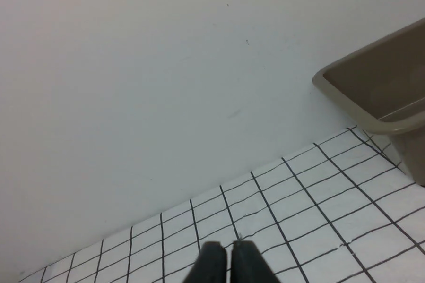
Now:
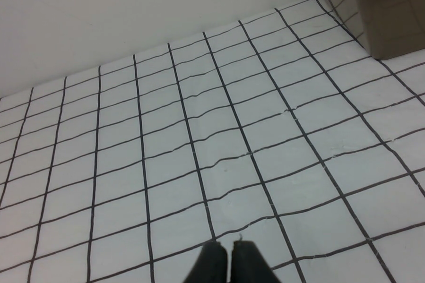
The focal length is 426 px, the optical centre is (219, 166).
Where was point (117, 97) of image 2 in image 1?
[178, 243]
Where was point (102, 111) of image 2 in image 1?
[166, 258]
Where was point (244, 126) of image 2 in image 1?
[302, 264]
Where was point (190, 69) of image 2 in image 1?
[243, 208]
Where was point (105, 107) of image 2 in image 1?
[169, 254]
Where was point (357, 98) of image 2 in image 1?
[410, 227]
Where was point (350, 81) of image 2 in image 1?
[400, 210]
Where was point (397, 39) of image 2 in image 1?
out of view
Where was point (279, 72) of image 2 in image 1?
[328, 206]
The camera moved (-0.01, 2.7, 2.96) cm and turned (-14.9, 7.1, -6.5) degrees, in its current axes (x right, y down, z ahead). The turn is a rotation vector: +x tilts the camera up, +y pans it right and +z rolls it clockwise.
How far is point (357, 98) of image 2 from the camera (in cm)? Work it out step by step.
In image 1: (410, 227)
Lens distortion: small
With the camera's turn undone = (410, 227) rotated by (14.9, -7.1, 6.5) degrees = (347, 133)
Shift in y = 133 - 98 = 35 px
Pixels from centre = 133 - 166 = -33 px
Depth = (focal length * move down - pixels from centre * move ahead) / shift = (426 * 2.7 - (-33) * 2.96) / 35 = (1150.2 - (-97.68)) / 35 = 1247.88 / 35 = 35.7 cm
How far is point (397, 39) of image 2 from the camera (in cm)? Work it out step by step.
In image 1: out of view, so can't triangulate
Depth: about 39.0 cm
